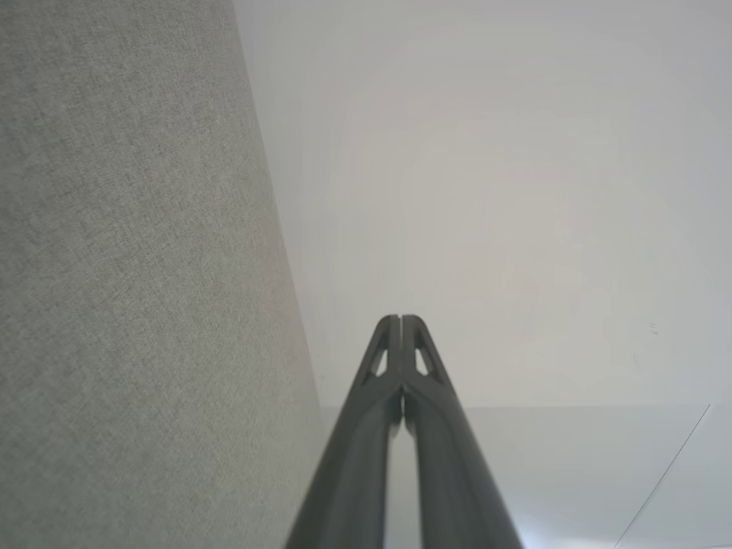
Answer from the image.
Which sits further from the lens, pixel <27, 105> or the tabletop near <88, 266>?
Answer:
the tabletop near <88, 266>
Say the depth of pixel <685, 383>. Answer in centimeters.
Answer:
66.2 centimeters
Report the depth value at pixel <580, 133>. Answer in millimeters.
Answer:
489 millimeters
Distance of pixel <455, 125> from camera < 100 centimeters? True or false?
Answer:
true
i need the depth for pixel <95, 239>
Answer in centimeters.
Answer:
16.9 centimeters
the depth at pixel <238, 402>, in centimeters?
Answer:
28.2 centimeters
